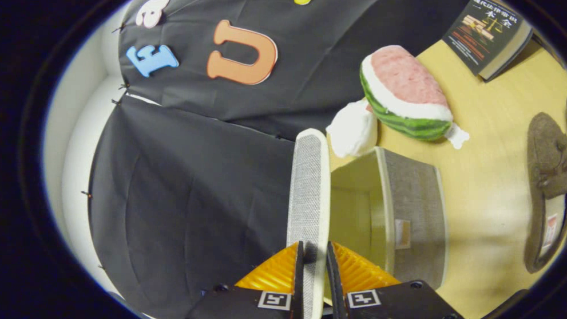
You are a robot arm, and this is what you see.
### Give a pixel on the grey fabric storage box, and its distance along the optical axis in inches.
<405, 216>, 6.7 inches

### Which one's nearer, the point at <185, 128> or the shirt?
not found

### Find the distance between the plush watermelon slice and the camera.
9.7 inches

